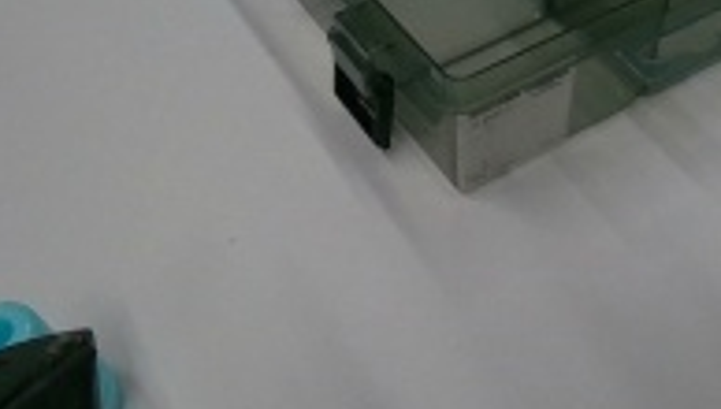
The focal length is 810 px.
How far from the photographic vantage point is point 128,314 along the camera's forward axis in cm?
21.2

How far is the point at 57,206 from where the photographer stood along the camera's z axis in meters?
0.239

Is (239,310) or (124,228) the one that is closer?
(239,310)

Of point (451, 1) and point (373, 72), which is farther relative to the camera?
point (451, 1)

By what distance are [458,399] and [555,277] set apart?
42 millimetres

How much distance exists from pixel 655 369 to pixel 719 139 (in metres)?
0.077

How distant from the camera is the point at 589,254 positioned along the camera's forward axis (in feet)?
0.673

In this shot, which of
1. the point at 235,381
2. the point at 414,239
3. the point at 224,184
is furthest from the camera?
the point at 224,184

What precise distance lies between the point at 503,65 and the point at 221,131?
9.5cm

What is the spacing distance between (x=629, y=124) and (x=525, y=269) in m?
0.059

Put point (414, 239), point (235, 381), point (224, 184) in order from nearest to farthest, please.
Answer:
point (235, 381)
point (414, 239)
point (224, 184)

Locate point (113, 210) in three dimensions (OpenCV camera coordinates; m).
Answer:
(-0.069, 0.002, 0.235)

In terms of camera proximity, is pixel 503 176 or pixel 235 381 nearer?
pixel 235 381

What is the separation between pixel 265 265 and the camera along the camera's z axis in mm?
216

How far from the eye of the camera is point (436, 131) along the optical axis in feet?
0.700

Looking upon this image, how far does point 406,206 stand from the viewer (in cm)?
22.3

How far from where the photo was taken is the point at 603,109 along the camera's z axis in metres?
0.227

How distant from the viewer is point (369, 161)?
235 millimetres

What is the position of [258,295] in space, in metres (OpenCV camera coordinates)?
(-0.026, 0.024, 0.211)

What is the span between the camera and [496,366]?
0.189 meters

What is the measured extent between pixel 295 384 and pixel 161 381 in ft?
0.110

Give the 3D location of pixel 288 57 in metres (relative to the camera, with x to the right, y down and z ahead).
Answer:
(-0.022, -0.046, 0.267)

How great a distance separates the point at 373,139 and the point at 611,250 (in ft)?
0.237
